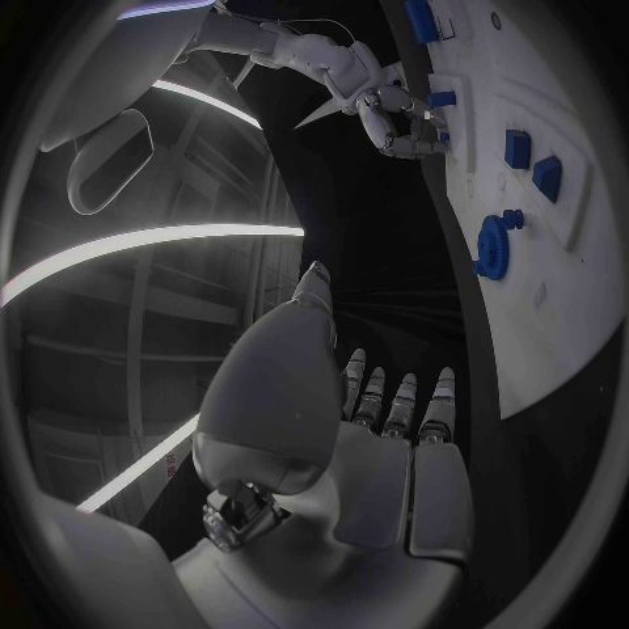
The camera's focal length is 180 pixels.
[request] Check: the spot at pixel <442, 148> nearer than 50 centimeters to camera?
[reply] Yes.
